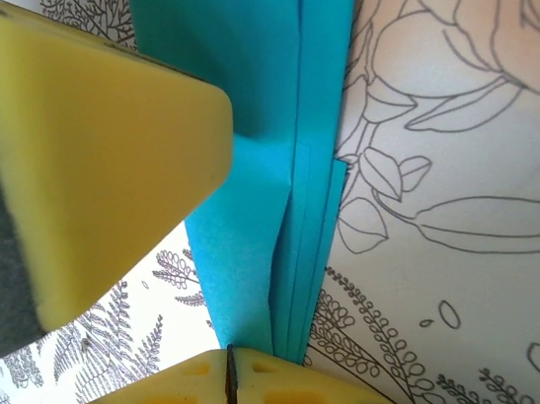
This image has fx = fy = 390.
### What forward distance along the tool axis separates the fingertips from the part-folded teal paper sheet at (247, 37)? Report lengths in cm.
0.7

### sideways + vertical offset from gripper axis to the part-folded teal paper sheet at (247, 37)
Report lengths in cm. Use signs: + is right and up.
(0.2, 7.2)

